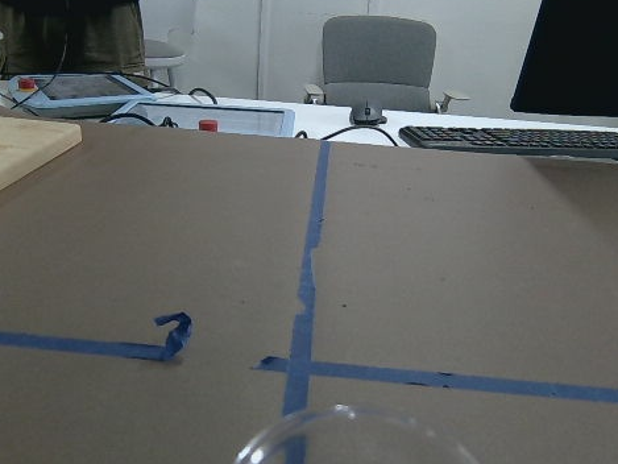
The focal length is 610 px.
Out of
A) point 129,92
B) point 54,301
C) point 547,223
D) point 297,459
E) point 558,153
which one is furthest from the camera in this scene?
point 129,92

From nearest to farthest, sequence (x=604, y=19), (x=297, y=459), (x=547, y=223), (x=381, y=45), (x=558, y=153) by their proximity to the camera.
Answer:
1. (x=297, y=459)
2. (x=547, y=223)
3. (x=604, y=19)
4. (x=558, y=153)
5. (x=381, y=45)

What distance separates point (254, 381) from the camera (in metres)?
0.269

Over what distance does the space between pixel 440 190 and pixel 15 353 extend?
0.363 meters

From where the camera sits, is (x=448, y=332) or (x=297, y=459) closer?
(x=297, y=459)

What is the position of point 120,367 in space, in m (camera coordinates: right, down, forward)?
(-0.084, 0.060, 0.271)

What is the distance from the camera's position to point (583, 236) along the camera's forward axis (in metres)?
0.453

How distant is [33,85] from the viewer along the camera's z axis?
3.621 ft

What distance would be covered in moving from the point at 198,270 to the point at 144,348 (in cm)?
8.1

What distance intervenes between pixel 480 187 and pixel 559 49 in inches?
9.19

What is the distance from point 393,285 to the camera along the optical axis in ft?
1.185

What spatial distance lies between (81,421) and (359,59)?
2196 mm

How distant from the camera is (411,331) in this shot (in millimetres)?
316

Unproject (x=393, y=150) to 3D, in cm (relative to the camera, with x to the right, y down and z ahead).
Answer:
(8.7, -8.4, 63.1)

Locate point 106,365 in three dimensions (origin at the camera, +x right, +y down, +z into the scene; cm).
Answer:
(-9.0, 5.9, 27.1)

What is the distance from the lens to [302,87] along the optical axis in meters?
2.517

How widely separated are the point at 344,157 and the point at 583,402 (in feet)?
1.196

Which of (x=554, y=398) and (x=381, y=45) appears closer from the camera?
(x=554, y=398)

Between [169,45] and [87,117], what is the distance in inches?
52.83

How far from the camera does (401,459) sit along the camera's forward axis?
0.223 metres

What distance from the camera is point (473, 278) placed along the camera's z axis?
0.376 metres

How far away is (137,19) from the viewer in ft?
5.431

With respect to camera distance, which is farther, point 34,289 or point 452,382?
point 34,289
